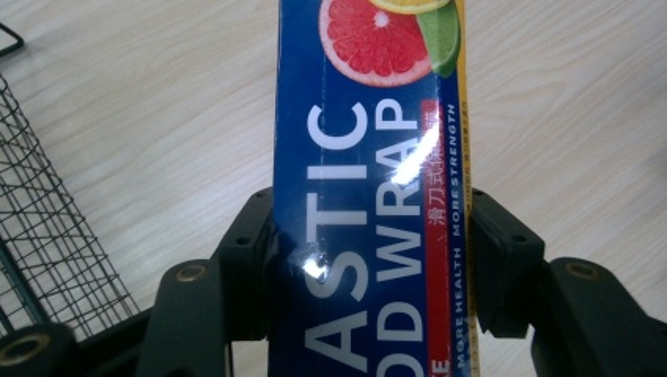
### How far away does pixel <592, 40> sit from the point where this was shot (m)? Number only.
0.295

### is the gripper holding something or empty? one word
holding

### Can you see whether pixel <25, 43> or the point at <370, 197> is farther from the camera?
pixel <25, 43>

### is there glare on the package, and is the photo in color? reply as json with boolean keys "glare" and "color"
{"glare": true, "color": true}

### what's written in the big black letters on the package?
the big letters are white, not black

